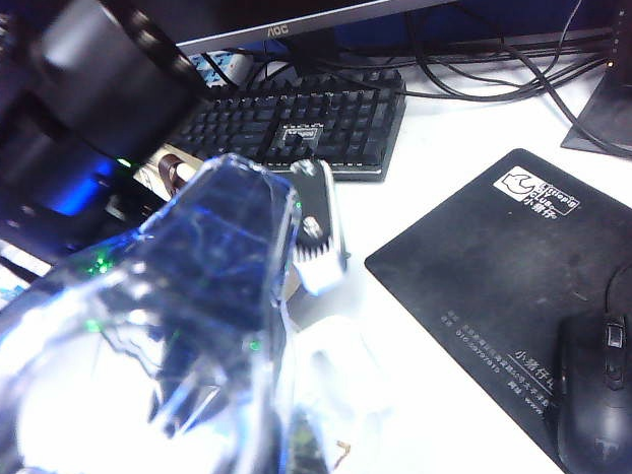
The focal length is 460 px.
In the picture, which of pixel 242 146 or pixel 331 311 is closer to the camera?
pixel 331 311

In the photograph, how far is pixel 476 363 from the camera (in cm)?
36.6

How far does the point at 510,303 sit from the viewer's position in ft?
1.26

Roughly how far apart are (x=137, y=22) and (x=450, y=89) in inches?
17.11

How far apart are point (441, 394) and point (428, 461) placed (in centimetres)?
5.0

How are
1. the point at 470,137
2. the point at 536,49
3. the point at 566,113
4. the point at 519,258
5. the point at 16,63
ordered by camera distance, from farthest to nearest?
the point at 536,49
the point at 470,137
the point at 566,113
the point at 519,258
the point at 16,63

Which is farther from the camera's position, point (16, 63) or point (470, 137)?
point (470, 137)

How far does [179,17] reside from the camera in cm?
48.9

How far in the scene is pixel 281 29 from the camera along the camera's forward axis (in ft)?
1.59

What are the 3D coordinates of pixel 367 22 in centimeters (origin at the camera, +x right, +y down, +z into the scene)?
(6.7, -28.1, 60.6)

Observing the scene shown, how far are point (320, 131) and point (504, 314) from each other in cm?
27.6

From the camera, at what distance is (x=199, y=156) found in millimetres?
567

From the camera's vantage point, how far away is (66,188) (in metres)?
0.20

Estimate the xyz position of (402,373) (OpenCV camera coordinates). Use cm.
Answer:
(7.1, 11.2, 38.0)

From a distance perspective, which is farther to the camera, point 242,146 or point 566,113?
point 242,146

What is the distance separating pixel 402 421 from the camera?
0.36 meters

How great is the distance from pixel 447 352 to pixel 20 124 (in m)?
0.33

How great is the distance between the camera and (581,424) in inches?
11.67

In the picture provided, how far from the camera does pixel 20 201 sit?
196 millimetres

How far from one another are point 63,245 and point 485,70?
51.9 cm

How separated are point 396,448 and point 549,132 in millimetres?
349

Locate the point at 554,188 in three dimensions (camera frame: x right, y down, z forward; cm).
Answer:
(22.7, -4.6, 43.8)

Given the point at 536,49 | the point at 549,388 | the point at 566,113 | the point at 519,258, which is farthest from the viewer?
the point at 536,49
